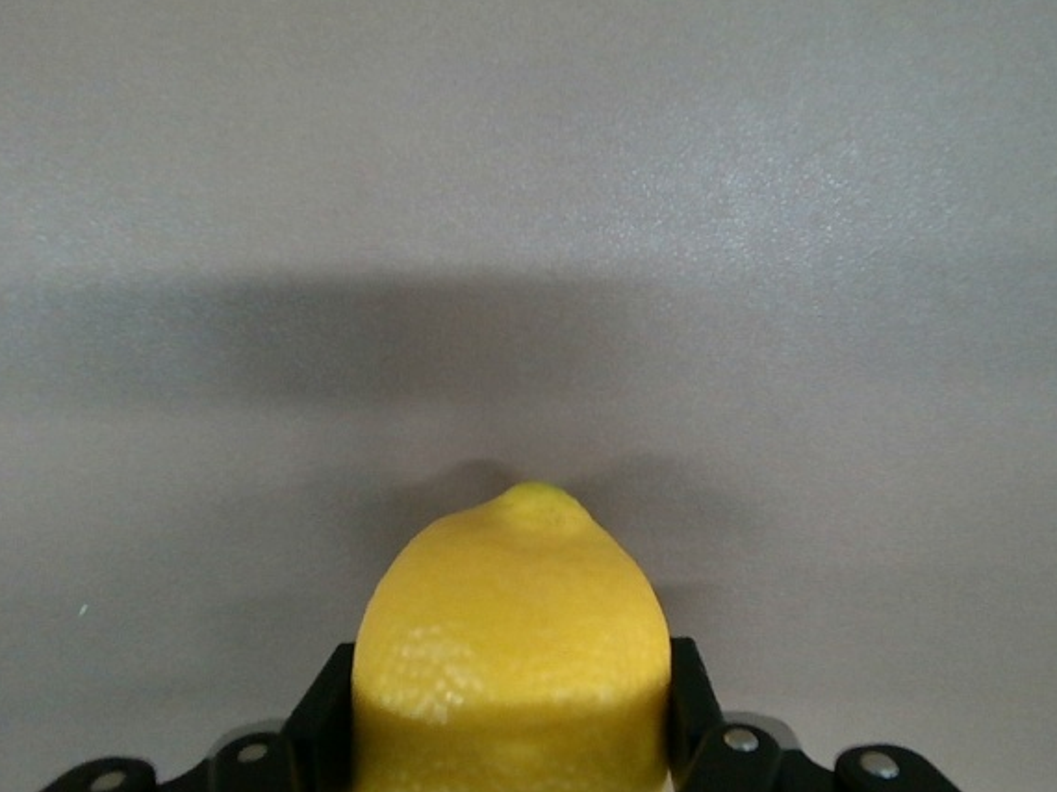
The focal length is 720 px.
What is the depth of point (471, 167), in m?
0.159
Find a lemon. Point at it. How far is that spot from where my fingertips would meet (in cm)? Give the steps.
Where the fingertips would meet: pixel (515, 670), depth: about 16.4 cm
Lemon: pixel (510, 666), depth: about 11.8 cm
Ahead = object depth - fingertip depth = 11.8 - 16.4 = -4.6 cm
Right of the fingertips: about 0.2 cm
Down from the fingertips: about -1.7 cm
Straight-line distance = sqrt(ahead^2 + right^2 + down^2) = sqrt((-4.6)^2 + 0.2^2 + (-1.7)^2) = 4.9 cm
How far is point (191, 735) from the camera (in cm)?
18.4
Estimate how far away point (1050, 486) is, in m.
0.171
